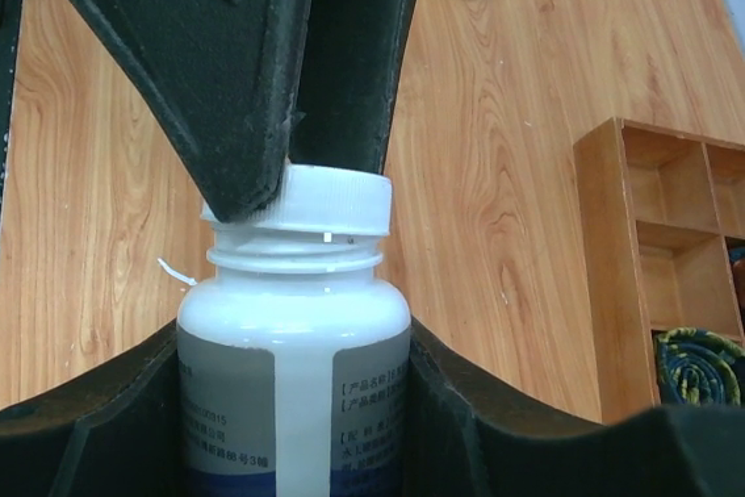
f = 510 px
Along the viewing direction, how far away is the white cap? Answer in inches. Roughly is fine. 4 inches.
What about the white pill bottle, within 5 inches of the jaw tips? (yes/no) Yes.
